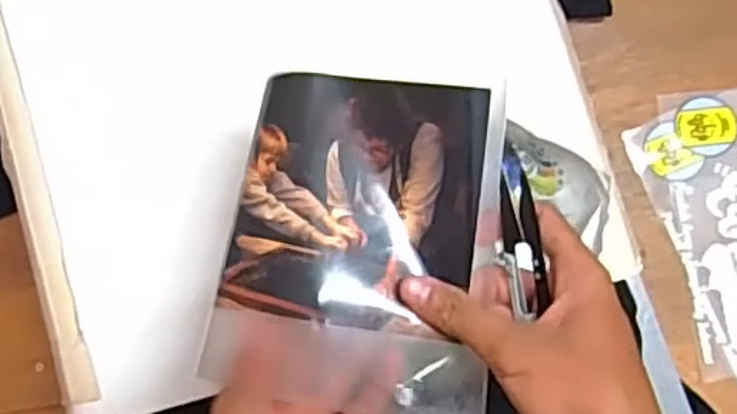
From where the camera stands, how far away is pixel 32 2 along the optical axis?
54.3 centimetres

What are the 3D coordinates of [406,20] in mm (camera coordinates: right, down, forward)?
(27, -135, 576)

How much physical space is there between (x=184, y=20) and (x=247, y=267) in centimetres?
23.9

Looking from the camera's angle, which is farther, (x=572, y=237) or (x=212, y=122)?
(x=212, y=122)

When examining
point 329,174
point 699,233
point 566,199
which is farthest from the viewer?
point 699,233

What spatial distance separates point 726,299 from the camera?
2.382ft

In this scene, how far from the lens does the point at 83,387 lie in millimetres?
530

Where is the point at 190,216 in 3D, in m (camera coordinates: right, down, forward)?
(-0.127, 0.007, 0.564)

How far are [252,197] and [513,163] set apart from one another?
7.68 inches

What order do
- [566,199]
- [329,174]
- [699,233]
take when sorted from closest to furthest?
[329,174] → [566,199] → [699,233]

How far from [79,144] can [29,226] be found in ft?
0.220

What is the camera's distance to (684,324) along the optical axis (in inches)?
28.48

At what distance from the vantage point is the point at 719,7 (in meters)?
0.754

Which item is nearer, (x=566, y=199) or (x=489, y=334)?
(x=489, y=334)

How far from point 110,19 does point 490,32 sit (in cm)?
27.2

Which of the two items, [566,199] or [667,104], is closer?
[566,199]

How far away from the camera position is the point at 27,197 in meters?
0.543

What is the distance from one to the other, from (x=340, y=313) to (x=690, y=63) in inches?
19.42

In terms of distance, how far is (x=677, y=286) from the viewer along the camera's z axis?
2.381 ft

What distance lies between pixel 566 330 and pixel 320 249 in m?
0.124

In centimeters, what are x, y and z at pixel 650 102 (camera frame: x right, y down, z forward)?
(25.1, -9.5, 73.9)

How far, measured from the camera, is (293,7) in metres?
0.576

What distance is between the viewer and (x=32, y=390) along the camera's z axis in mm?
693
